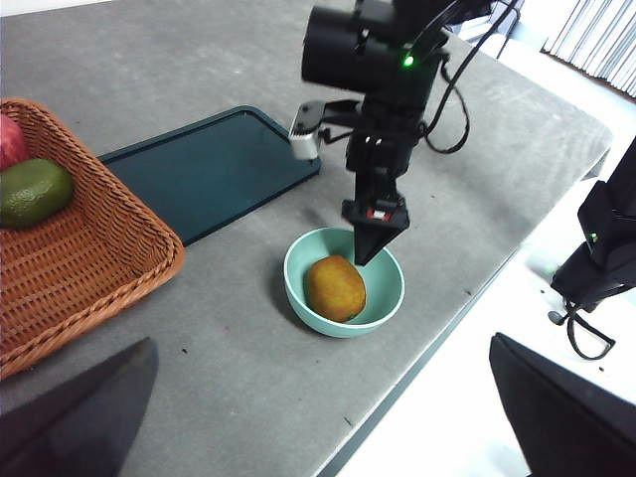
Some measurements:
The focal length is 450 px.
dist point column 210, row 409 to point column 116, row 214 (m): 0.203
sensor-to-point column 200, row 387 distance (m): 0.391
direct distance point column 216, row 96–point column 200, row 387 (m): 0.447
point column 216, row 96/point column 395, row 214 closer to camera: point column 395, row 214
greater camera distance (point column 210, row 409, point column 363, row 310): point column 363, row 310
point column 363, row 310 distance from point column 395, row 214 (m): 0.107
